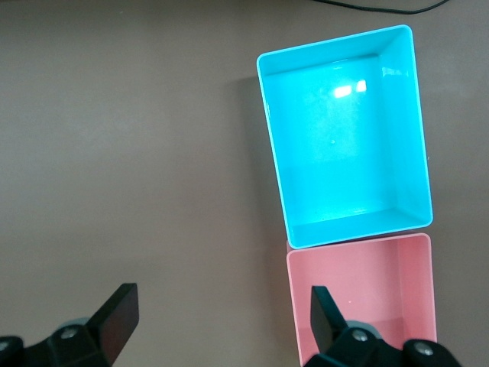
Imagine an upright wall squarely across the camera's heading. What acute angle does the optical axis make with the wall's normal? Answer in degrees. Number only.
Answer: 83
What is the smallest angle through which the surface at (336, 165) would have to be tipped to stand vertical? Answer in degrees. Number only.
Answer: 90
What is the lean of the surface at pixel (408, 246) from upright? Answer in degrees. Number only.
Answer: 5
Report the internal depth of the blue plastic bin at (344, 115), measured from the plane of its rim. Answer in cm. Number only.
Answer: 9.7
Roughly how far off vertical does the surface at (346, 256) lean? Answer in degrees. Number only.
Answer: 90
